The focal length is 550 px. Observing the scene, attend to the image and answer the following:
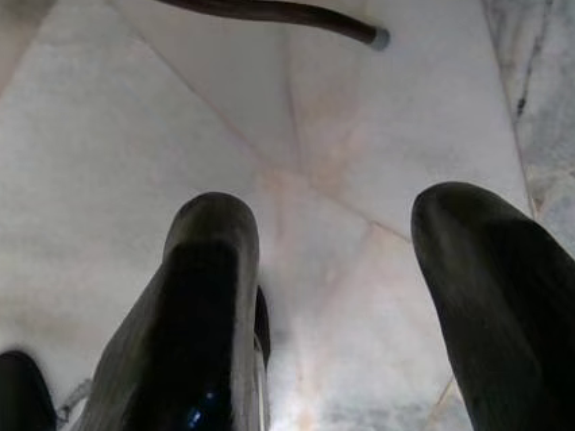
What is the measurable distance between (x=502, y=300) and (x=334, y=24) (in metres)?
0.588

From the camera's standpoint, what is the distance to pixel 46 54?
643 millimetres

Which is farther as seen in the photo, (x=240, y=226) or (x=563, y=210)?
(x=563, y=210)

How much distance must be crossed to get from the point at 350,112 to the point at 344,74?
46 mm

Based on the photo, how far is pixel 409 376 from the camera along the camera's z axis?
0.635 meters

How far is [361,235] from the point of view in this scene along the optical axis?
642 mm

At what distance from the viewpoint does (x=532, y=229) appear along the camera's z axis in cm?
7.9

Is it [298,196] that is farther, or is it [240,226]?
[298,196]

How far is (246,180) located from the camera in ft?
2.108

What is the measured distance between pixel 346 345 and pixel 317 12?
376mm

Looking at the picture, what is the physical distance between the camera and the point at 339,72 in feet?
2.144

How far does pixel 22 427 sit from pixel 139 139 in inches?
13.09

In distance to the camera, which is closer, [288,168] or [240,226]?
[240,226]

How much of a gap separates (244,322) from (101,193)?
1.987 ft

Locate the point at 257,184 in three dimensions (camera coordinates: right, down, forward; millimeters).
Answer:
(-36, -36, 643)

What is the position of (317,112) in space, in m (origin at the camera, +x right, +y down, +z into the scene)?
(0.036, -0.121, 0.650)

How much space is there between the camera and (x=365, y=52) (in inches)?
25.84

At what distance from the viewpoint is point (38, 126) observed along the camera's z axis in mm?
640

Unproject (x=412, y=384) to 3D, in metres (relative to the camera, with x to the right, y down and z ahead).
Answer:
(0.143, 0.194, 0.635)

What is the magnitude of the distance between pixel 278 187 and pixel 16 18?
37.5 centimetres

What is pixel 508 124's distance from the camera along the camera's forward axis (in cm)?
65.8
